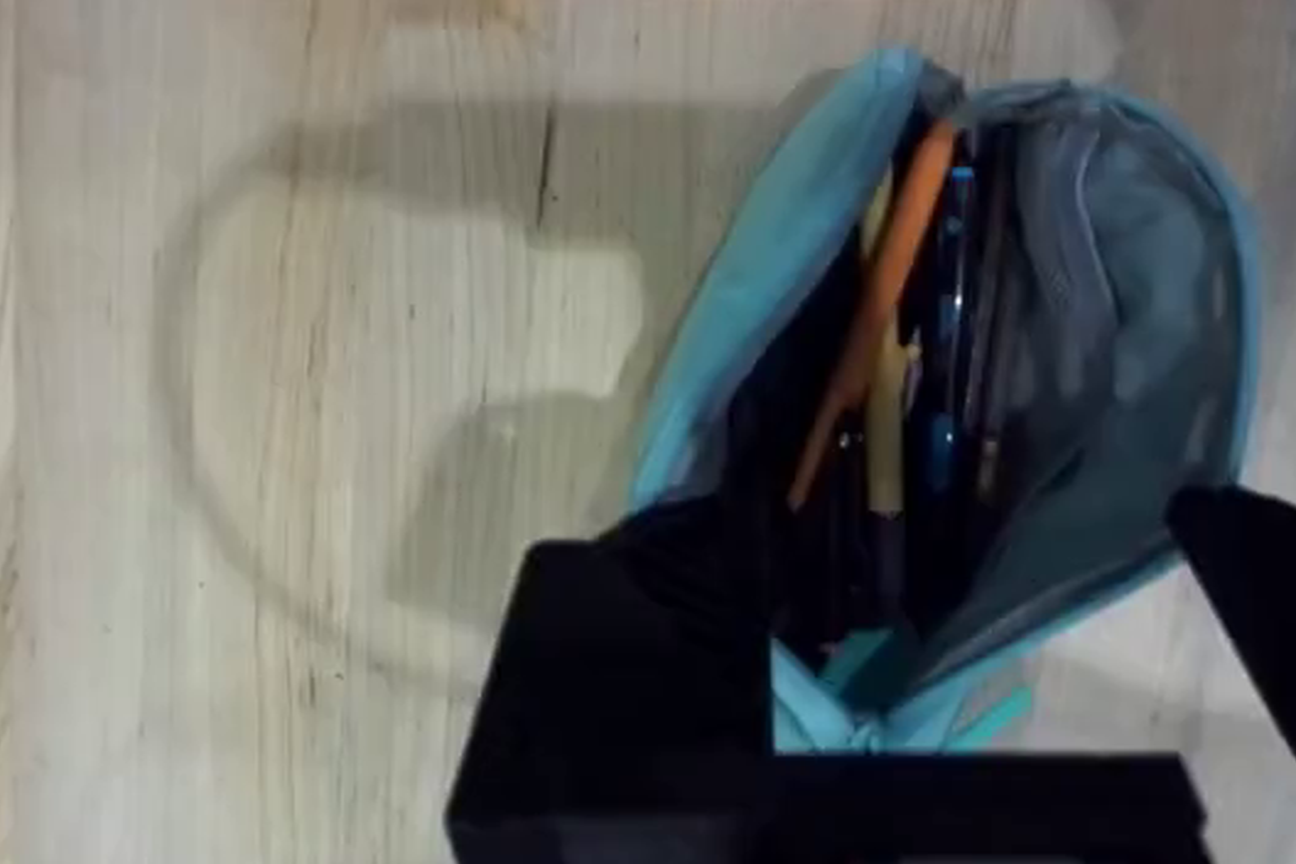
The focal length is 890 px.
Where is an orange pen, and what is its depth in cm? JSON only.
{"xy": [931, 160], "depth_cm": 23.9}
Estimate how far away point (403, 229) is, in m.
0.256
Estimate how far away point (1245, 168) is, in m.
0.291
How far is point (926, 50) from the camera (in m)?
0.269
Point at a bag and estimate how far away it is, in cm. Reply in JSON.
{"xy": [1127, 258], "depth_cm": 22.6}
